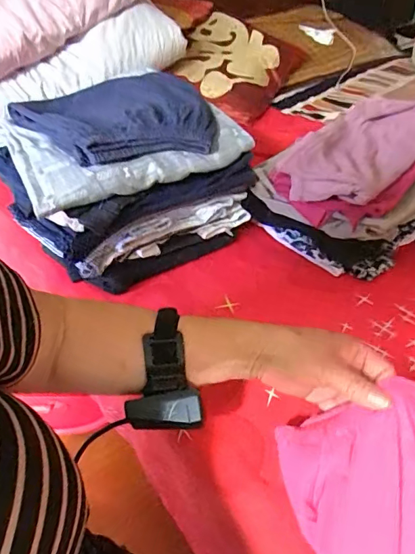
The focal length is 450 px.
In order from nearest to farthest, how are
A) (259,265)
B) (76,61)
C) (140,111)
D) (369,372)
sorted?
(369,372)
(140,111)
(259,265)
(76,61)

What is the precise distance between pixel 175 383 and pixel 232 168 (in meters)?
0.343

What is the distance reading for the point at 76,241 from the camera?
550mm

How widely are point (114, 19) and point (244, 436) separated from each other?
2.808 feet

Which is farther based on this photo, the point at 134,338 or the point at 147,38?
the point at 147,38

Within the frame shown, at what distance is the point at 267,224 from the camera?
707 mm

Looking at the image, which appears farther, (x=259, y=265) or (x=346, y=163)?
(x=259, y=265)

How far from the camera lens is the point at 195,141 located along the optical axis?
573 mm

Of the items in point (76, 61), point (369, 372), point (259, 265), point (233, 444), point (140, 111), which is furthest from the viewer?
point (76, 61)

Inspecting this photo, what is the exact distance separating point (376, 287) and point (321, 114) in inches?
24.92

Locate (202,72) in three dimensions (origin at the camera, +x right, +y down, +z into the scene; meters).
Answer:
(-0.012, -0.484, 1.100)

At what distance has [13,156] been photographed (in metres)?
0.552

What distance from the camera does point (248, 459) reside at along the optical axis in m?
0.428

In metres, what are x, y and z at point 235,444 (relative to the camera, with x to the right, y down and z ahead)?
(0.027, 0.166, 0.441)

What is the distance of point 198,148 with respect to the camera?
58.0 centimetres

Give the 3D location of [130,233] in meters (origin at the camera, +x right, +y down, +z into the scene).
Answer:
(-0.100, -0.054, 0.586)

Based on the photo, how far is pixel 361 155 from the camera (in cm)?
62.6

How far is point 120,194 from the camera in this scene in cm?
53.2

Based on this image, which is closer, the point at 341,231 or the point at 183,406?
the point at 183,406

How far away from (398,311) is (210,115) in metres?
0.362

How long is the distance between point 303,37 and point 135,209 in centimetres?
110.5

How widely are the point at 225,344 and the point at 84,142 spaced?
273mm

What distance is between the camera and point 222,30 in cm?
116.7
